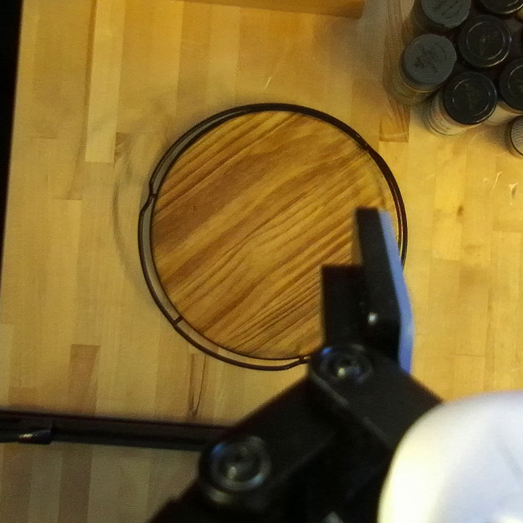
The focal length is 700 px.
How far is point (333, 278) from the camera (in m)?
0.133
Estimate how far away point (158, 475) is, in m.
0.666
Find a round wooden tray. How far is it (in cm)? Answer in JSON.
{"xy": [262, 181], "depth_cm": 64.8}
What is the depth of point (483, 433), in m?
0.076
